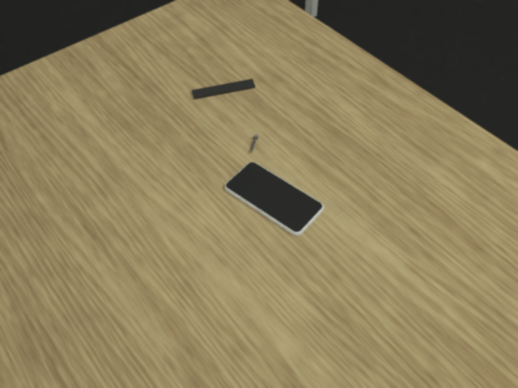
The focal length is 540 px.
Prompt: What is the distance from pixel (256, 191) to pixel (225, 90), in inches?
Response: 10

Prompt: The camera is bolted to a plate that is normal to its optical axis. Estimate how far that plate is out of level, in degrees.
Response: 38

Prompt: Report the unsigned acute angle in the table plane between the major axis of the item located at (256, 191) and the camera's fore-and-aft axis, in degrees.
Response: 50

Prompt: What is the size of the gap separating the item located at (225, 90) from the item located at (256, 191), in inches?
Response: 7

